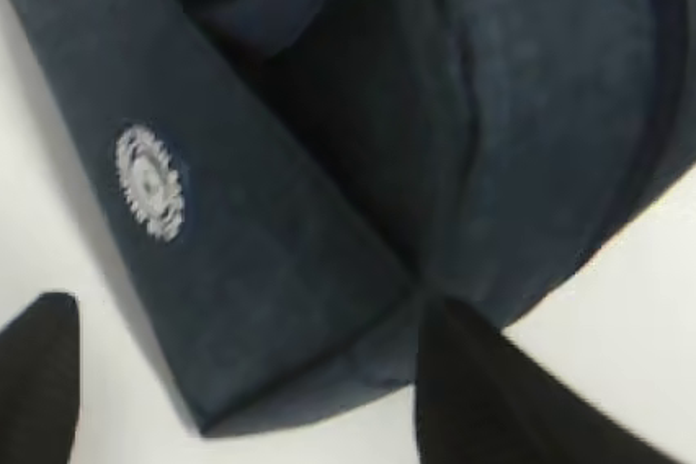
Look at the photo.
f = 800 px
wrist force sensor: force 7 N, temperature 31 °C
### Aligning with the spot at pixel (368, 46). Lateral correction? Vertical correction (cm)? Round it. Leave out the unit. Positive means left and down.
-2, -3

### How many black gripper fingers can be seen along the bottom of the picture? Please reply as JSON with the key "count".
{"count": 2}

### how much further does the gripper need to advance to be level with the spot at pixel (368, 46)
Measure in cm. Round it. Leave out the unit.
5

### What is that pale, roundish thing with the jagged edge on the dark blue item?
It is a whitish emblem or logo on the item's surface.

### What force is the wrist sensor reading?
7 N

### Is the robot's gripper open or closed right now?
It is open.

